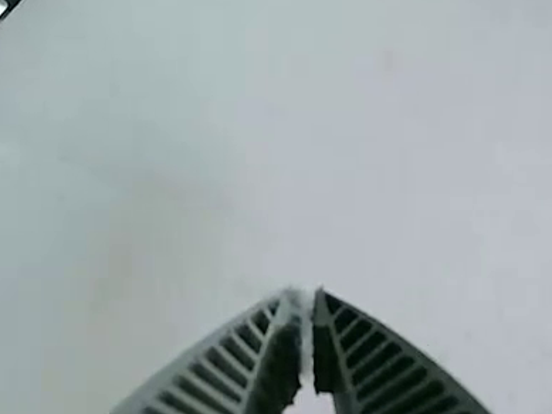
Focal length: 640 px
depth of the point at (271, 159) approximately 14.8 in
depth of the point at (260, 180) approximately 14.7 in
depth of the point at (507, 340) approximately 12.5 in
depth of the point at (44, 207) approximately 15.3 in
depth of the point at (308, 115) approximately 15.1 in
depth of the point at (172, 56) approximately 16.4 in
